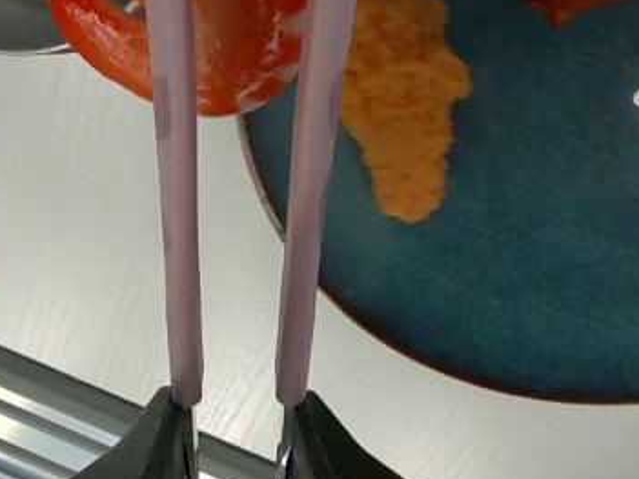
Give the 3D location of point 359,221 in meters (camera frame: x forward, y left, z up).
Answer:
(0.232, -0.012, 0.005)

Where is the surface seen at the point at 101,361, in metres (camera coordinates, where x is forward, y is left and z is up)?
(0.307, 0.097, -0.054)

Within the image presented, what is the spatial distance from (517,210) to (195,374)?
0.137 meters

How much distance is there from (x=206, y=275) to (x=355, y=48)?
0.123 meters

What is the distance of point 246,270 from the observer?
0.271m

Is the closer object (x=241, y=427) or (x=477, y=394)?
(x=477, y=394)

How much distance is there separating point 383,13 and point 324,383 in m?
0.163

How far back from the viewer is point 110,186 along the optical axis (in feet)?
0.854

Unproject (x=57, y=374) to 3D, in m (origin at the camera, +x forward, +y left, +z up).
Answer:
(0.316, 0.121, -0.062)

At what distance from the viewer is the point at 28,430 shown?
1.108ft

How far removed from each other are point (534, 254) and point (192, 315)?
0.144m

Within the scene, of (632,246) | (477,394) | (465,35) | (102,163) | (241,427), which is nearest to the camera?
(465,35)

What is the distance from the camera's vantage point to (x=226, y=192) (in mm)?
254

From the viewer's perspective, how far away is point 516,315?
0.802 ft

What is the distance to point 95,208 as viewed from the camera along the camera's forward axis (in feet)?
0.874

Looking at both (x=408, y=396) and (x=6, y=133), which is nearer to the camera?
(x=6, y=133)

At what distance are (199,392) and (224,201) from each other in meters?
0.127

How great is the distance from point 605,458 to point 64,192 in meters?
0.240

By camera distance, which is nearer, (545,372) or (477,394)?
(545,372)

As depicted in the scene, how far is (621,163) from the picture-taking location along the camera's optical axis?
225mm

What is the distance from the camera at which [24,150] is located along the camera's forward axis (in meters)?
0.256

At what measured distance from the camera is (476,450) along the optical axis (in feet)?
0.993

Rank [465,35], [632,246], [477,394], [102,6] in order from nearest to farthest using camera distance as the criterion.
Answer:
[102,6] → [465,35] → [632,246] → [477,394]
